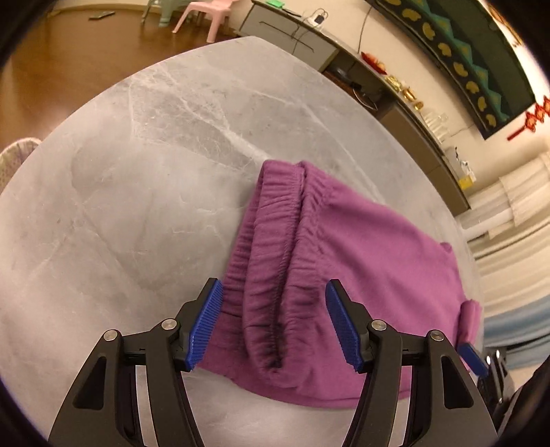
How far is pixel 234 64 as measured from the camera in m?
0.223

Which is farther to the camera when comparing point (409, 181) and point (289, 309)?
point (409, 181)

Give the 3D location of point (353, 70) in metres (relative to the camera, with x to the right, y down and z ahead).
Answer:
(0.621, -1.190, 1.189)

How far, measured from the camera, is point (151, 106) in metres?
0.140

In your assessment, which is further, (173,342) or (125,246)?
(125,246)

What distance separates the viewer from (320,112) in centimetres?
26.8

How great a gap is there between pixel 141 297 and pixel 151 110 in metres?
0.148

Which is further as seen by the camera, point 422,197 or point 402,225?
point 422,197

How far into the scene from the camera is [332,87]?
34.8cm

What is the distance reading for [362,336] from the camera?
6.7 centimetres

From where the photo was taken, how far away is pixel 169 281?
0.109 m

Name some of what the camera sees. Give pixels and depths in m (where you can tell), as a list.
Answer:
- pink chair (215, 25)
- brown wooden floor (69, 51)
- green chair (166, 12)
- purple pants (361, 248): 0.168 m
- long low cabinet (395, 100): 1.146 m
- grey marble-patterned table (137, 171): 0.119 m

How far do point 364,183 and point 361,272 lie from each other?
5.35 inches

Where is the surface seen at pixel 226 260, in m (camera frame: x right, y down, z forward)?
(-0.029, 0.021, 0.131)

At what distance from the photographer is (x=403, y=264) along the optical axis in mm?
190

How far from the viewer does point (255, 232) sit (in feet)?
0.434

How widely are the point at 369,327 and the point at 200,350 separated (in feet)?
0.220

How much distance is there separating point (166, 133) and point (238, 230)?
96mm
